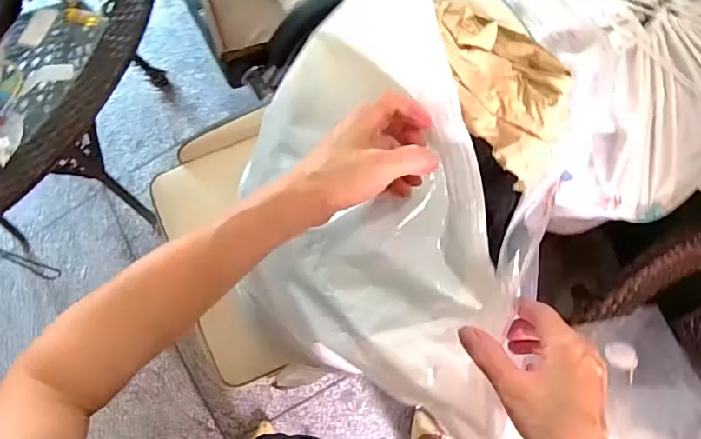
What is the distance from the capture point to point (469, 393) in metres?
0.385

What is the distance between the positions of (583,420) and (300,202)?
0.223 m

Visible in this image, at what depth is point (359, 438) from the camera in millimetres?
1245

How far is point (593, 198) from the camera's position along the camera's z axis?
676 mm

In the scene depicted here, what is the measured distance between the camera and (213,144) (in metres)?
0.996

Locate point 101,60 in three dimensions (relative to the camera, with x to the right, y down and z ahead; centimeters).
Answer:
(-38.8, -26.4, 75.5)

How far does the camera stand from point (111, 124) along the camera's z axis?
4.863 ft

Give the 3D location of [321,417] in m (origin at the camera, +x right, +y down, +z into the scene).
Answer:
(-0.077, 0.492, 1.280)

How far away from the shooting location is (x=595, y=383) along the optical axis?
305 mm

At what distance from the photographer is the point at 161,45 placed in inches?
61.87

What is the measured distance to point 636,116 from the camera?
0.624 m

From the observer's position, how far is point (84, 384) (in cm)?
29.1

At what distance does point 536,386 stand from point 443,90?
223mm

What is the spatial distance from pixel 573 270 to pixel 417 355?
1285 millimetres

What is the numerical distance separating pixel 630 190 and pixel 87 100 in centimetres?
80.5

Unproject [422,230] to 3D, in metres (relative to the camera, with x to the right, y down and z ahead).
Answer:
(0.055, 0.008, 0.408)
